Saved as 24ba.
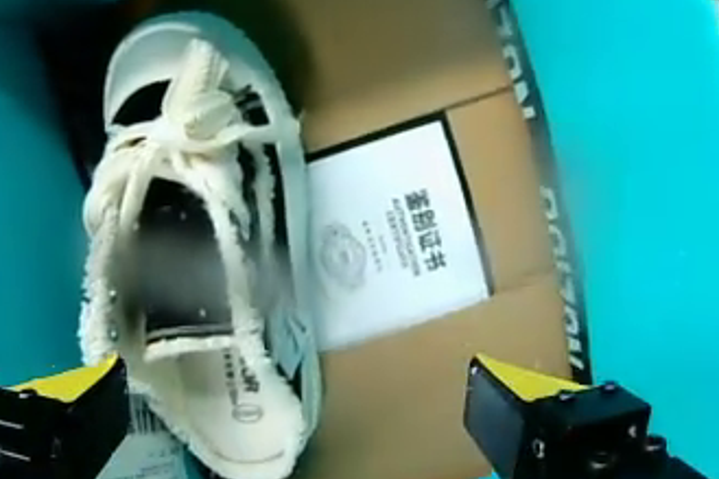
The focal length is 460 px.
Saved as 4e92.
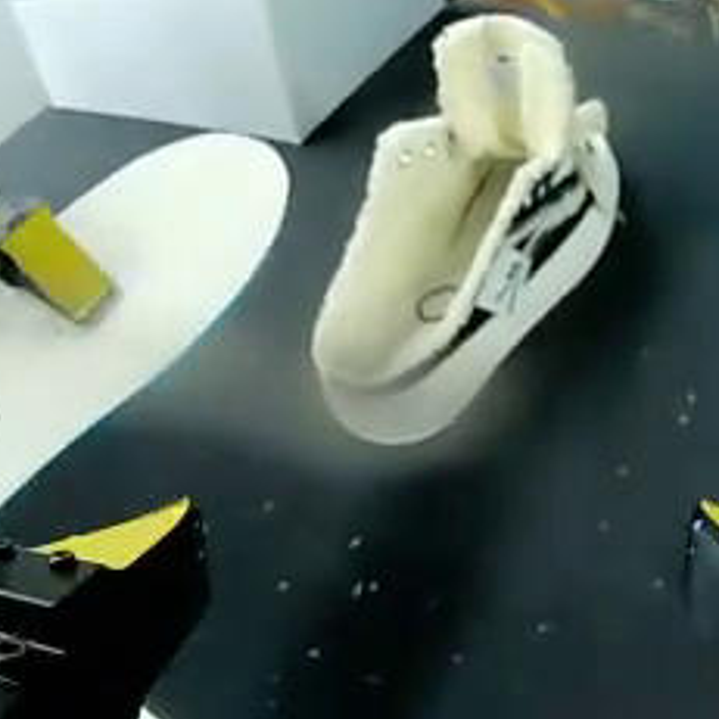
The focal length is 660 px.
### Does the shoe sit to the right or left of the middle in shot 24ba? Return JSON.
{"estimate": "left"}

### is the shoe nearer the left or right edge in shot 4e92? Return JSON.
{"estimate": "right"}

